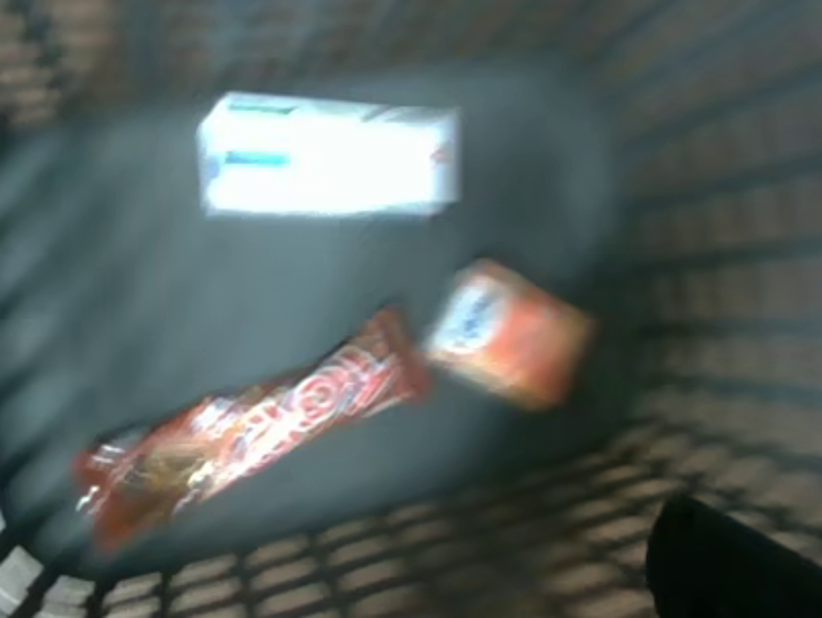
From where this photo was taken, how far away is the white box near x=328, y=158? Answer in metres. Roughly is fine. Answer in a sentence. In this image, the depth of the white box near x=328, y=158 is roughly 0.35 metres.
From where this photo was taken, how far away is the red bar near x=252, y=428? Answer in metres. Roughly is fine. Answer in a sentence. In this image, the depth of the red bar near x=252, y=428 is roughly 0.33 metres.
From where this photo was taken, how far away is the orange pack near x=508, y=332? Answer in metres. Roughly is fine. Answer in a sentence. In this image, the depth of the orange pack near x=508, y=332 is roughly 0.36 metres.
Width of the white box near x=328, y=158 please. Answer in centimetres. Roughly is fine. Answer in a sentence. Measured across, the white box near x=328, y=158 comes to 6 centimetres.
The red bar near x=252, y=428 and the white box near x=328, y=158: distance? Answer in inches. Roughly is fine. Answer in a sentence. In the real scene, the red bar near x=252, y=428 and the white box near x=328, y=158 are separated by 6 inches, point to point.
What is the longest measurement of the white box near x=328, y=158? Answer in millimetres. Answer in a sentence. The span of the white box near x=328, y=158 along its longest direction is 143 millimetres.
